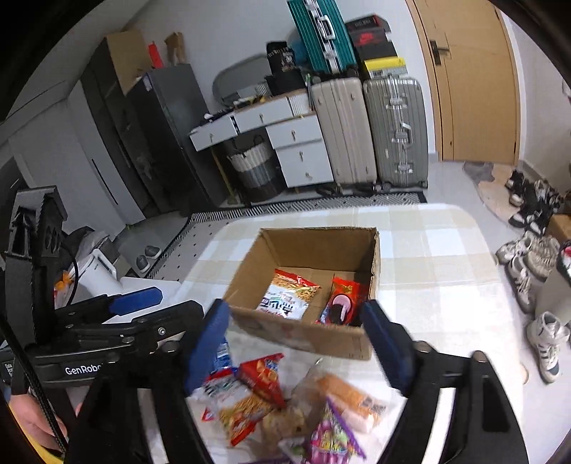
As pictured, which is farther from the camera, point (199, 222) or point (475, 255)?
point (199, 222)

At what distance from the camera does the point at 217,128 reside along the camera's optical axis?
150.3 centimetres

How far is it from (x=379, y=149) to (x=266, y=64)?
1.197m

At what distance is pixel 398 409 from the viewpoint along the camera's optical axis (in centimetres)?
20.5

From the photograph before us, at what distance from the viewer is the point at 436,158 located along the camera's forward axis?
64.32 inches

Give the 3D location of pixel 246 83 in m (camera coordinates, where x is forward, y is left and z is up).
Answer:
(1.523, 0.441, 1.468)

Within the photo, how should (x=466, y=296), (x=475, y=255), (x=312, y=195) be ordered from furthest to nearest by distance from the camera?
(x=312, y=195), (x=475, y=255), (x=466, y=296)

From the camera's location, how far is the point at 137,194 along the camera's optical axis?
2.347m

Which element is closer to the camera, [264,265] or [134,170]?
[264,265]

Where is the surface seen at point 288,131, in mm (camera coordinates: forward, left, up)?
(1482, 56, 871)

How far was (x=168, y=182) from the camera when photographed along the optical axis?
203.5 cm

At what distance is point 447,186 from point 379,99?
0.845m

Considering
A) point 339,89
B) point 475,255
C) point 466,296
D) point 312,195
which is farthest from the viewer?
point 312,195

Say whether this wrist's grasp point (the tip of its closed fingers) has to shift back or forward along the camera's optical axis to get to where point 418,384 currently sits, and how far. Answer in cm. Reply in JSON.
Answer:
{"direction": "back", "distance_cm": 7.1}

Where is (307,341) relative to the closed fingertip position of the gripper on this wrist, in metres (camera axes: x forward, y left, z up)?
(0.144, -0.015, -0.089)

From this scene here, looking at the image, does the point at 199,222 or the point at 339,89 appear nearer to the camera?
the point at 339,89

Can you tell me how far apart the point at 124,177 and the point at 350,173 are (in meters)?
2.815

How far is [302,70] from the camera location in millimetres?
1120

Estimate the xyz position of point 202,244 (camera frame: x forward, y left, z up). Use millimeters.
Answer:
(1725, 784, 22)

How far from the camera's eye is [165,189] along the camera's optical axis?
214.8 cm

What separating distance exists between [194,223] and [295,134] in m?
1.324

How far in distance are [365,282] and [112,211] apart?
3821mm

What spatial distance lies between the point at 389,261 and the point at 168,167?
2258 mm

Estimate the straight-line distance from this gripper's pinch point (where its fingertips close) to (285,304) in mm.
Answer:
234

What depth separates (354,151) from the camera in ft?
4.858

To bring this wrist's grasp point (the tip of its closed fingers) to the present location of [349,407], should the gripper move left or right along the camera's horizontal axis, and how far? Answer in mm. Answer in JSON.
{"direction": "right", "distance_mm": 65}

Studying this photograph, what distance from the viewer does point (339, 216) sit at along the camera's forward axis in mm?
557
